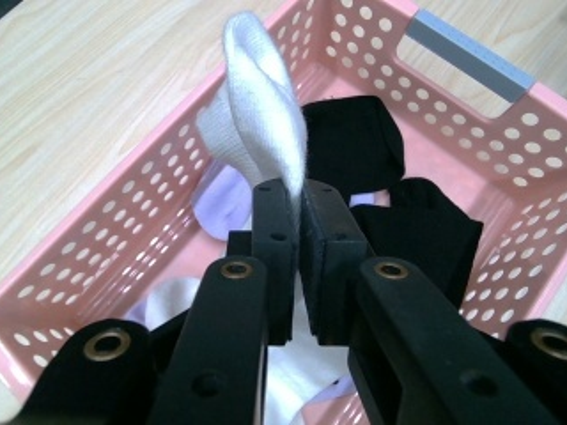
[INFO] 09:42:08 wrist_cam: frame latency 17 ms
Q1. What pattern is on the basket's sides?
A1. Rows of small round holes

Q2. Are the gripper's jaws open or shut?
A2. Shut on the white fabric

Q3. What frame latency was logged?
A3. 17 ms

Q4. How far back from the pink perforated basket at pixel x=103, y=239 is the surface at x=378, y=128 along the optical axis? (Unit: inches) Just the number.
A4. 2.6

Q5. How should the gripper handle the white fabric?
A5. Pinch it firmly and lift slowly so it doesn't slip or snag.

